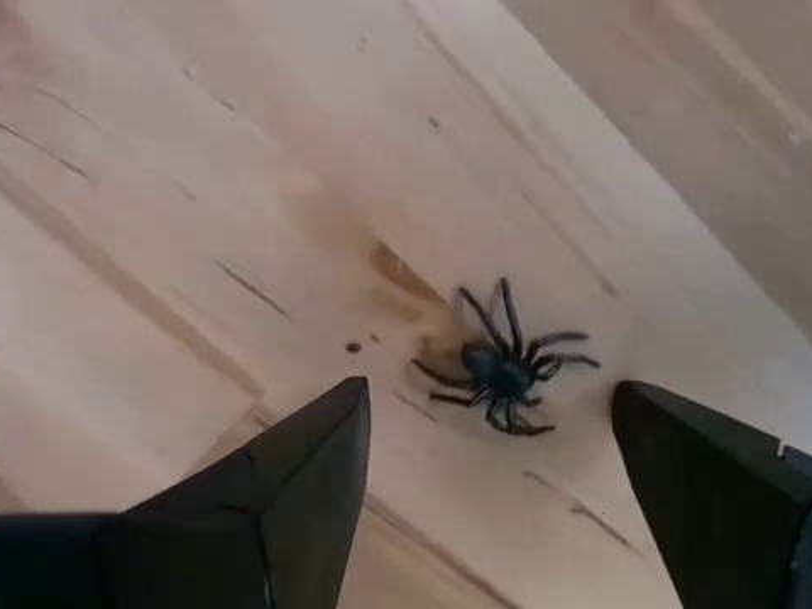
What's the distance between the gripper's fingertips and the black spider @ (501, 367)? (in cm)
0.6 cm.

